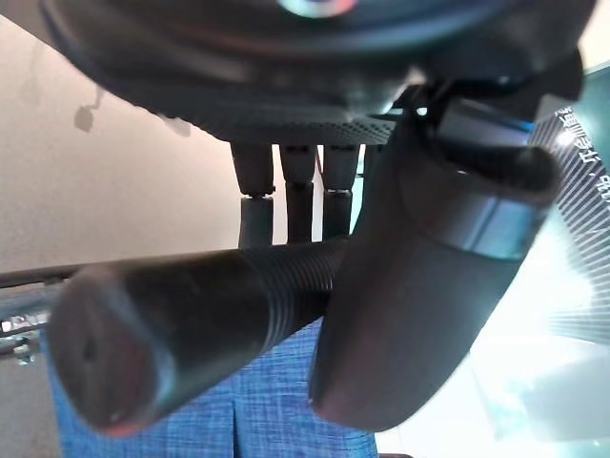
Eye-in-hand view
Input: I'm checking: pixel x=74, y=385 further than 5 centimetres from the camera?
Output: Yes
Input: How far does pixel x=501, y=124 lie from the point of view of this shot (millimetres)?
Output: Relative to the camera, pixel x=501, y=124 sits at a depth of 55 millimetres.
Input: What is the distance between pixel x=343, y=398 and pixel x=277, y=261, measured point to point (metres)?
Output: The 3D distance between pixel x=343, y=398 and pixel x=277, y=261 comes to 0.045 metres.
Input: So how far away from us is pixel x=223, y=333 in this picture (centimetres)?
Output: Looking through the camera, pixel x=223, y=333 is about 7.5 centimetres away.
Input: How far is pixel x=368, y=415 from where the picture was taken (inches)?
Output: The camera sees pixel x=368, y=415 at a depth of 3.0 inches.
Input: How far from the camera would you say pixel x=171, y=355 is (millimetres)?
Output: Seen from the camera, pixel x=171, y=355 lies at a depth of 65 millimetres.
